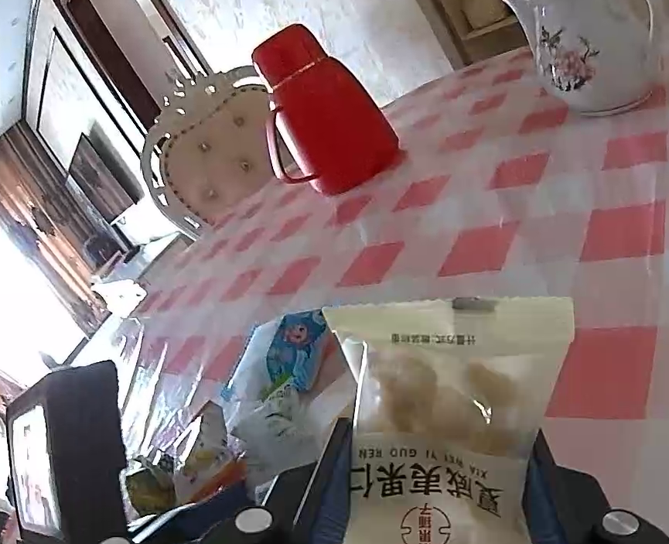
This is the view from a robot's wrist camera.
Tell me how far into the scene the spot at [579, 449] sits, measured from the camera.
(a) 69.4 centimetres (b) 34.3 centimetres (c) 17.0 centimetres
c
checking depth order, the nut packet at pixel [445, 420] or the spot at [288, 358] nearer the camera?
(a) the nut packet at pixel [445, 420] (b) the spot at [288, 358]
a
Camera-to-spot at [646, 93] range?
(a) 57.5 centimetres (b) 14.5 centimetres (c) 23.0 centimetres (d) 36.3 centimetres
d
Looking at this photo, would you say the spot at [291, 226] is nearer to the camera than the spot at [80, 103]?
(a) Yes (b) No
a
